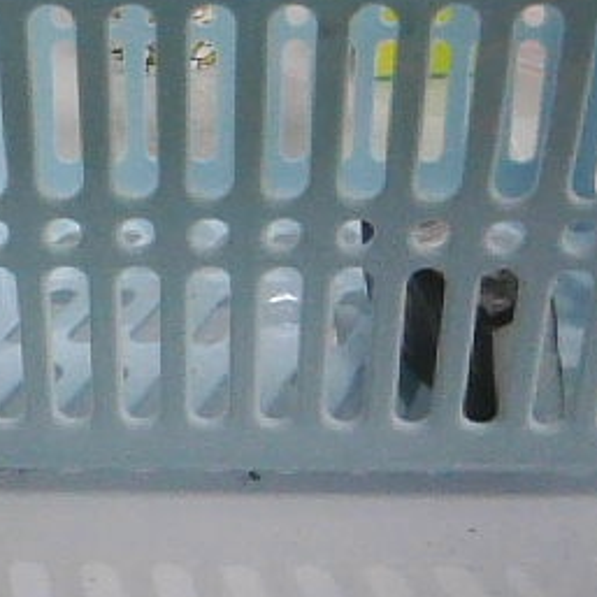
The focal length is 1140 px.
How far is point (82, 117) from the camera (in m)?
0.282
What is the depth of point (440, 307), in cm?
30.5
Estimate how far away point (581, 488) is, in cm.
34.0
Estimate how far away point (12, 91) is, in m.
0.278
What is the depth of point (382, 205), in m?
0.291
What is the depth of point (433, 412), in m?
0.323
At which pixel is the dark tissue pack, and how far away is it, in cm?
(479, 403), 32.6 cm
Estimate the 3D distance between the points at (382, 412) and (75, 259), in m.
0.098
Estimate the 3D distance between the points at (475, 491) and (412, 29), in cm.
15.2
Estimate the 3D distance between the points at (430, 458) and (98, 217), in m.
0.122
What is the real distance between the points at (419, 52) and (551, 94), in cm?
3.4
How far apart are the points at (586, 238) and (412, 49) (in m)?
0.074
